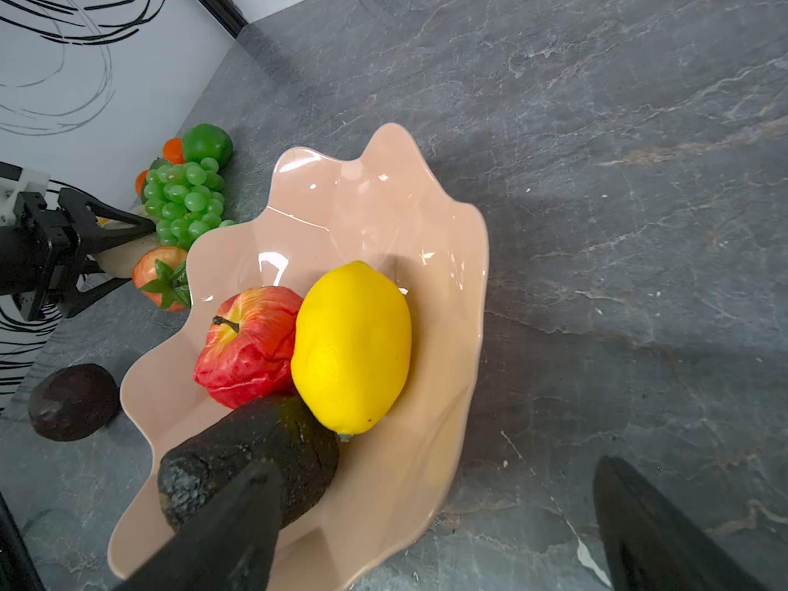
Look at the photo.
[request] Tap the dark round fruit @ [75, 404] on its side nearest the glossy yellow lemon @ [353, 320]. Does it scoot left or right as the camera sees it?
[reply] left
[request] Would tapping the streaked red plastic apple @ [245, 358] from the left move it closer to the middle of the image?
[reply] yes
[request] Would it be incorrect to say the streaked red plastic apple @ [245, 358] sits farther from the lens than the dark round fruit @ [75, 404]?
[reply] yes
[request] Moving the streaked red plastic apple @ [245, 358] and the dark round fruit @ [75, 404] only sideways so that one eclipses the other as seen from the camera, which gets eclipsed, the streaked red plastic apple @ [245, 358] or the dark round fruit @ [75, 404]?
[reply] the dark round fruit
